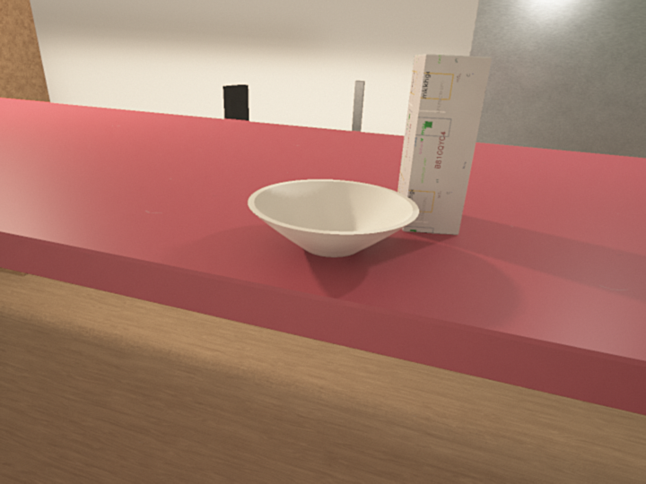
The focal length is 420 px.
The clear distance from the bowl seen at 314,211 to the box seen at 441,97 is 7 millimeters.
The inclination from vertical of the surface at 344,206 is 50°.
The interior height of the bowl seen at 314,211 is 29 millimeters.
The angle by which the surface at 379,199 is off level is 43°.
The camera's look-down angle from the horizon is 23°.
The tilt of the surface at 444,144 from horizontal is 90°.
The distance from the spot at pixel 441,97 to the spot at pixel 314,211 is 119 millimeters.
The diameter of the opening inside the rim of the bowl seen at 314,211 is 106 millimeters.
